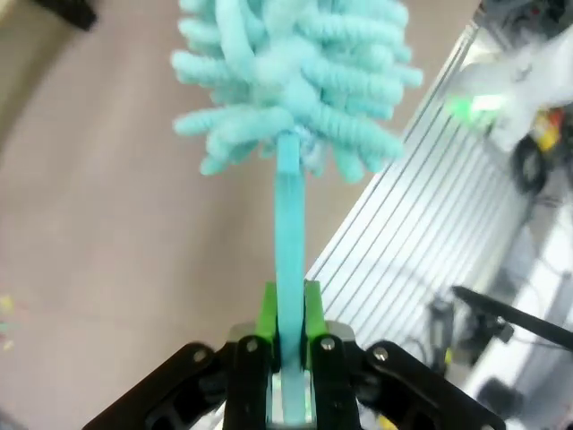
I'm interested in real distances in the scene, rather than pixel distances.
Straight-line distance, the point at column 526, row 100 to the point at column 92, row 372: 0.84 metres.
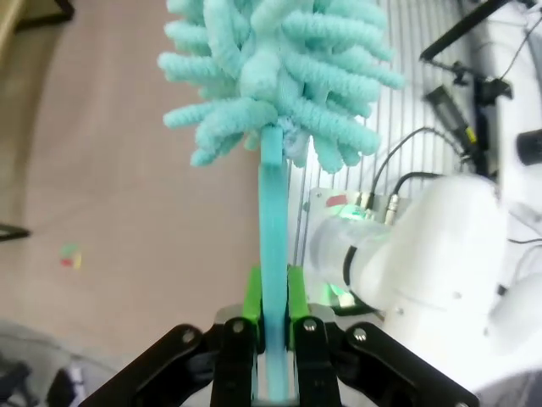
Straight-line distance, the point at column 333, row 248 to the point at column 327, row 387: 0.45 metres.
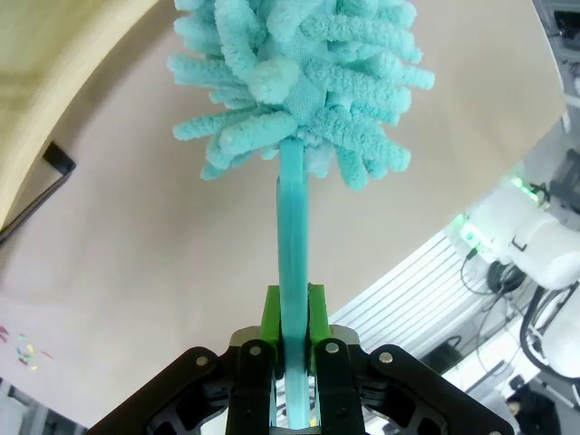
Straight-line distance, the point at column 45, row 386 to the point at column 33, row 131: 0.64 metres.
